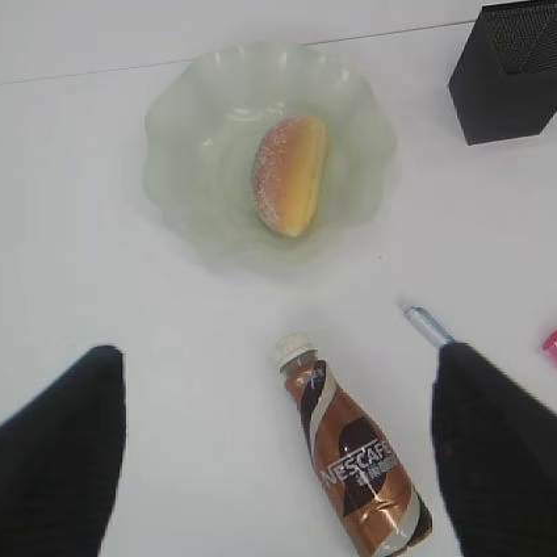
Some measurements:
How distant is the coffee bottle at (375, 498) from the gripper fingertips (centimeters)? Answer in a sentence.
That's about 36.5 cm.
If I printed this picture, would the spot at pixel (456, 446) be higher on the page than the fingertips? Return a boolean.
False.
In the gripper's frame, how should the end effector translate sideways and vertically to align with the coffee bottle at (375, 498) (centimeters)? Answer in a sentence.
Move the gripper 6.9 cm to the right and 26.2 cm down.
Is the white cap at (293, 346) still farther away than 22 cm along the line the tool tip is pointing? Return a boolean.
true
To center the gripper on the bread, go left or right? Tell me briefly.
Confirmed: right.
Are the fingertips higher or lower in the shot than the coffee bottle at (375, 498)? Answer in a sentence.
The fingertips are higher in the shot.
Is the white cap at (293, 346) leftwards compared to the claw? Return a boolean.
false
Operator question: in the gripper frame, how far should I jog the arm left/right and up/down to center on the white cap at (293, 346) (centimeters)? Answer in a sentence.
To line the gripper up with the white cap at (293, 346) in its own frame, it should move 1.6 cm to the right and 19.8 cm down.
